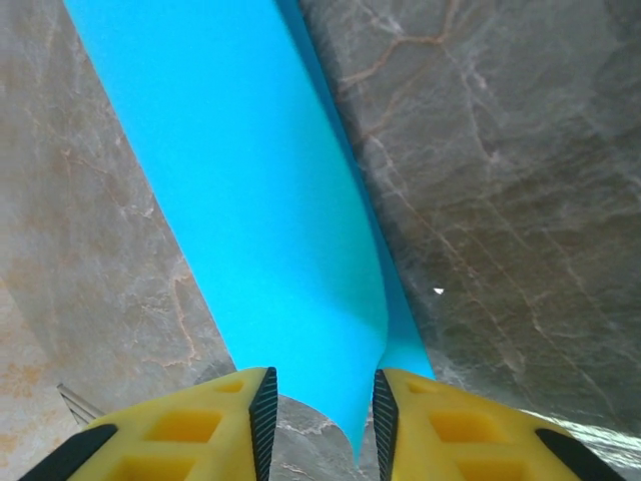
- the paper @ (238,142) horizontal offset from tool tip (meters): 0.025 to the left
- gripper advance to level with the paper @ (238,142) (meters): 0.044
- Vertical direction from the gripper's centerline to the paper @ (238,142) in wrist view: up
